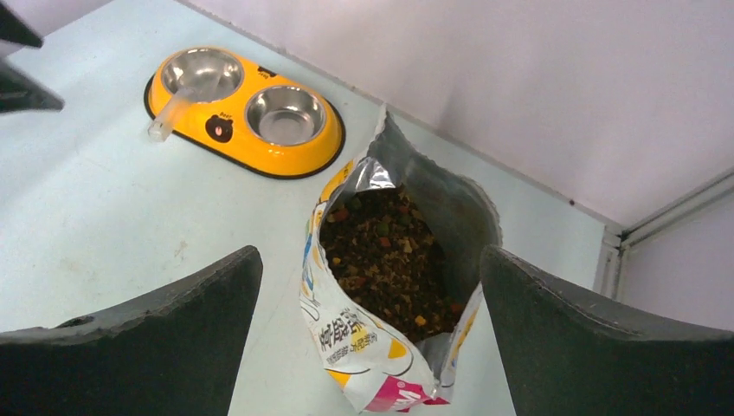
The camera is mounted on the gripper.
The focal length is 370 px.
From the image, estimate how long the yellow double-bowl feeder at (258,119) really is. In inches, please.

About 13.7 in, I think.

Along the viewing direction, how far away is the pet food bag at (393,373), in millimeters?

About 297 mm.

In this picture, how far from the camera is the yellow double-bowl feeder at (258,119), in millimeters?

That's 667 mm.

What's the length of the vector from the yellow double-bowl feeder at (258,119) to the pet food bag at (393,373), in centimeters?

roughly 51.9 cm

